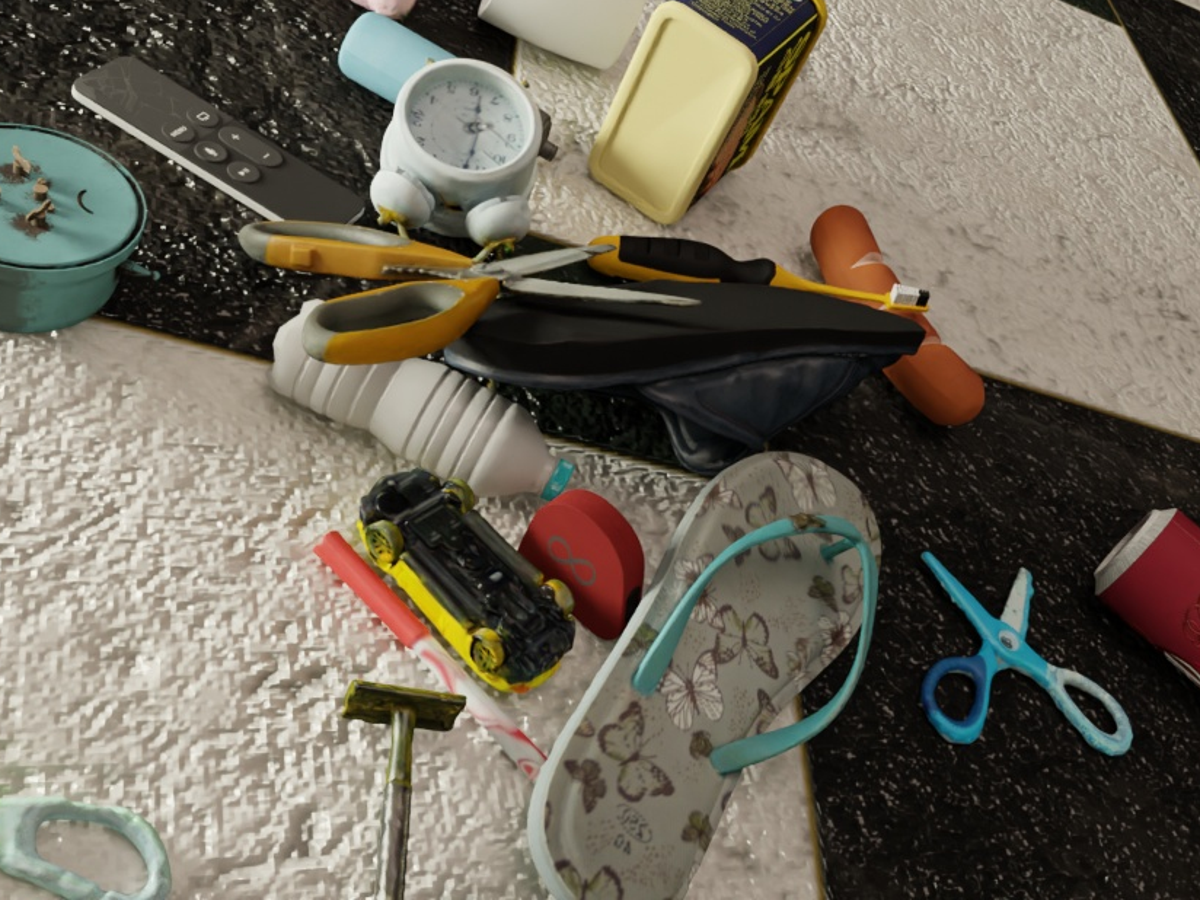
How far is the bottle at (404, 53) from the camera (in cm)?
75.6
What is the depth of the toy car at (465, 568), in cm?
53.7
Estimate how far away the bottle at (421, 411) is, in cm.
57.9
